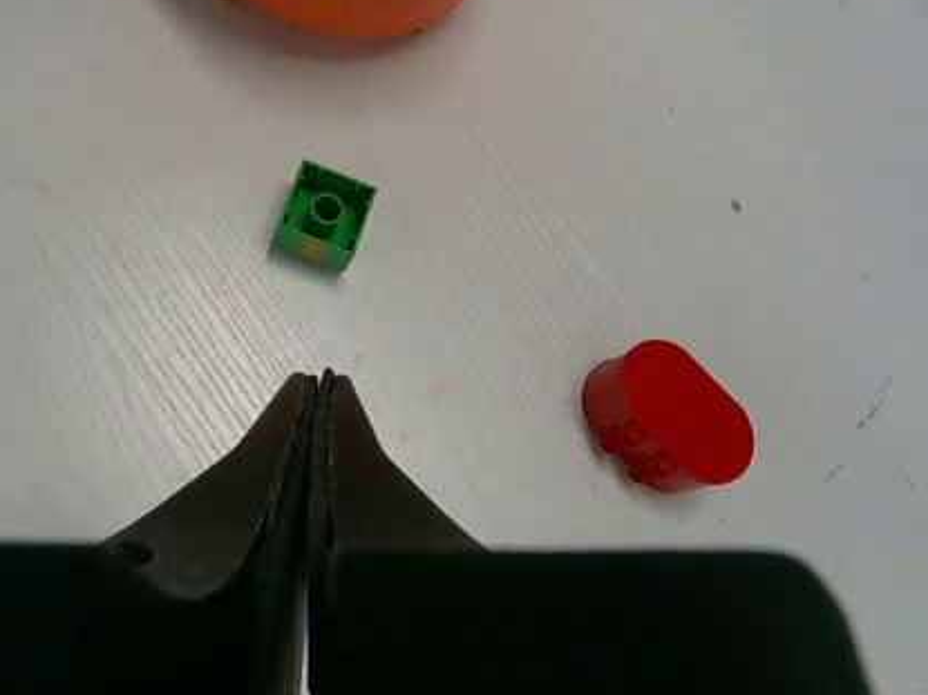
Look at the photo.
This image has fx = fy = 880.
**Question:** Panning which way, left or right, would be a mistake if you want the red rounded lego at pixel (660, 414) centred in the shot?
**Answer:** left

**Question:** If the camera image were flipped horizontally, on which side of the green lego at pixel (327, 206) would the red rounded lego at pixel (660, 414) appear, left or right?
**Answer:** left

